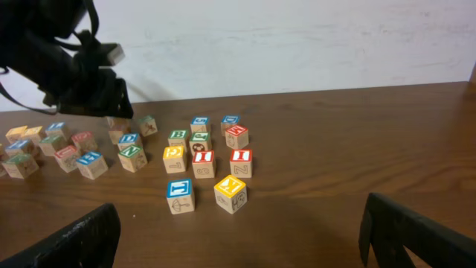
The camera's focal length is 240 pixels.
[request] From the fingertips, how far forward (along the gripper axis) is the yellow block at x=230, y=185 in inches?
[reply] 7.0 inches or so.
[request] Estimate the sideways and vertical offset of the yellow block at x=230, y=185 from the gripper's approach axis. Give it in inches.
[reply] Go 0.3 inches left and 4.5 inches down.
